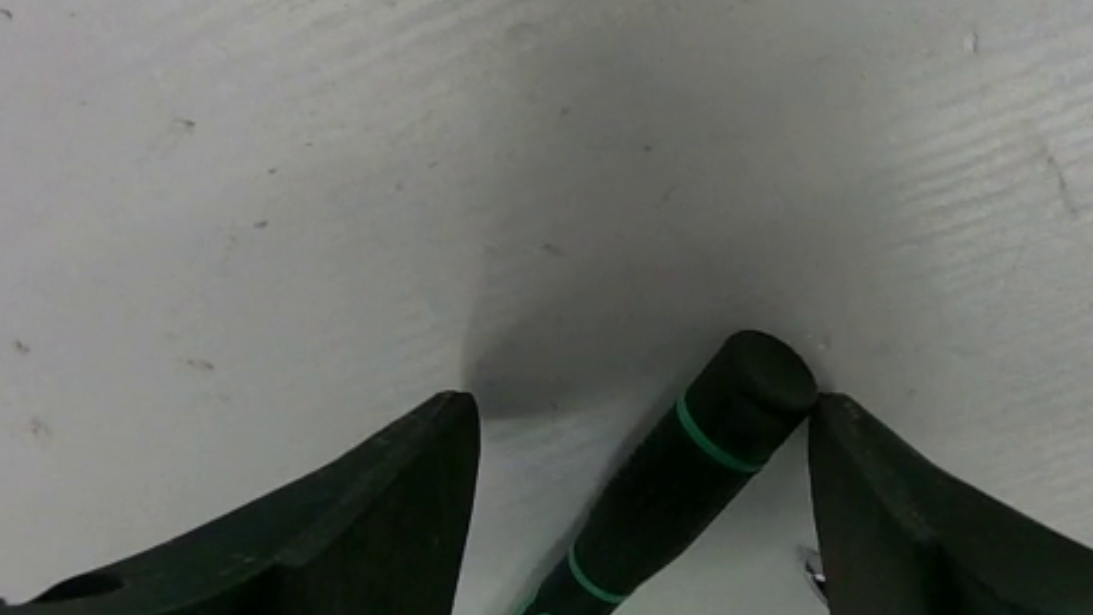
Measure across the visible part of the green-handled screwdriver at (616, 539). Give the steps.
Physical size: about 1.5 cm
Edges: (585, 512), (656, 574)
Size in the image = sqrt((656 - 585)^2 + (574 - 512)^2) = 94 px
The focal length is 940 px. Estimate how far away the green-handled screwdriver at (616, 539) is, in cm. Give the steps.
Distance = focal length * physical size / size in the image = 940 * 1.5 / 94 = 15.0 cm
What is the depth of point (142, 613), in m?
0.061
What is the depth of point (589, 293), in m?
0.143
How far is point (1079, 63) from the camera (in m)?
0.126
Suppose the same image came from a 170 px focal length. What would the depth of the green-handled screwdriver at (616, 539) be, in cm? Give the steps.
Distance = focal length * physical size / size in the image = 170 * 1.5 / 94 = 2.7 cm
